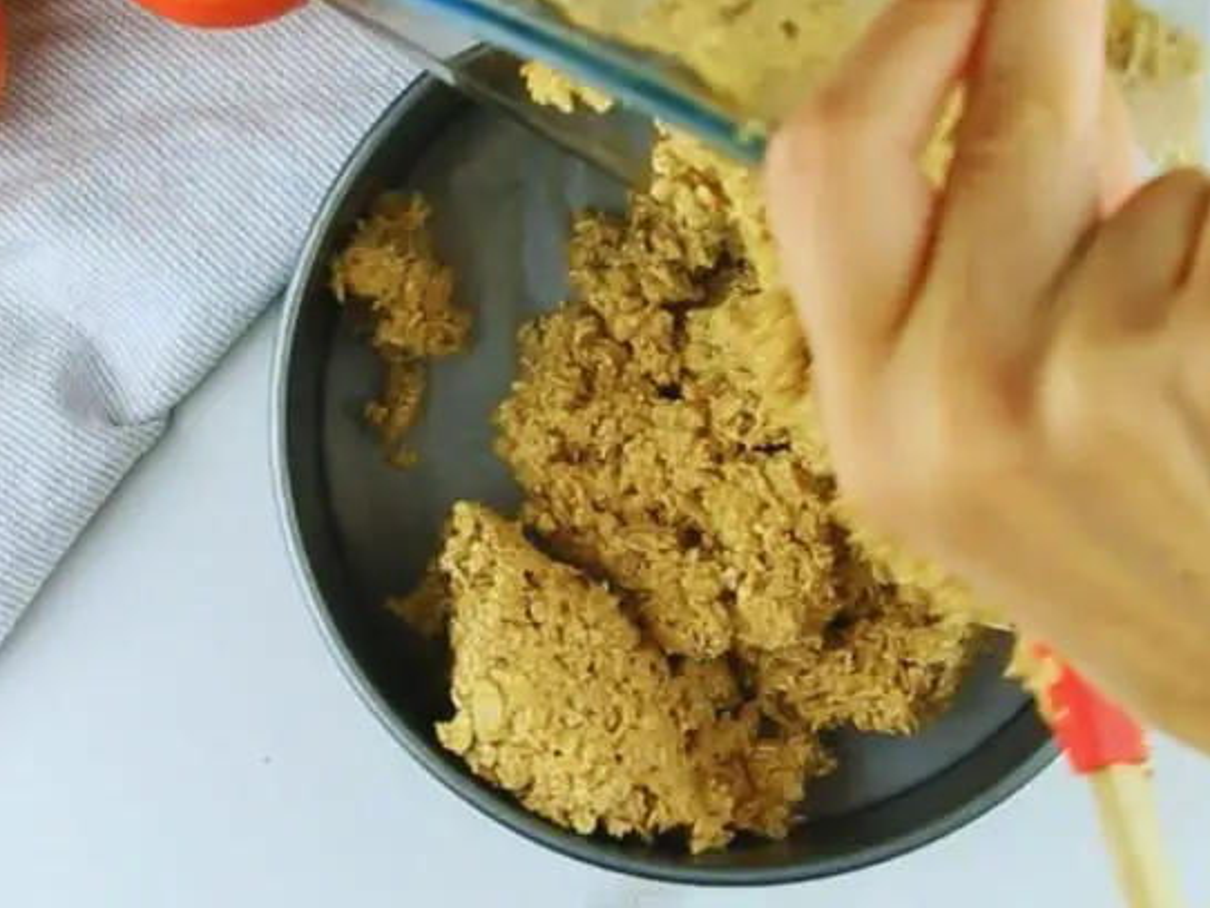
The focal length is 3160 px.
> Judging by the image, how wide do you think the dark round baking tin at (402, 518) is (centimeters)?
19.4 centimetres
